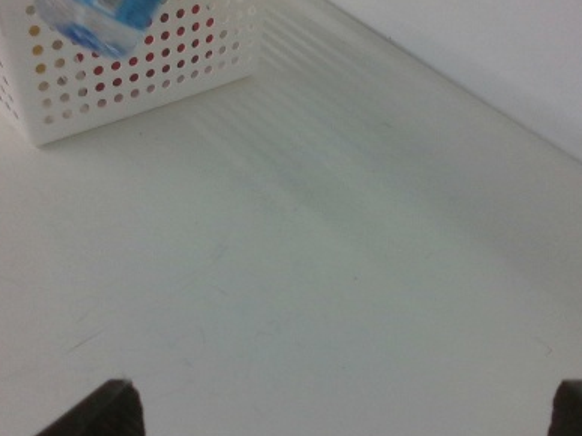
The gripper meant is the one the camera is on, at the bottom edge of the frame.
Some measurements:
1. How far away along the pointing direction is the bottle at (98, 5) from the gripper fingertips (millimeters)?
312
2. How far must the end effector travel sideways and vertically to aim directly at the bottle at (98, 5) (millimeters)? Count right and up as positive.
(-131, +64)
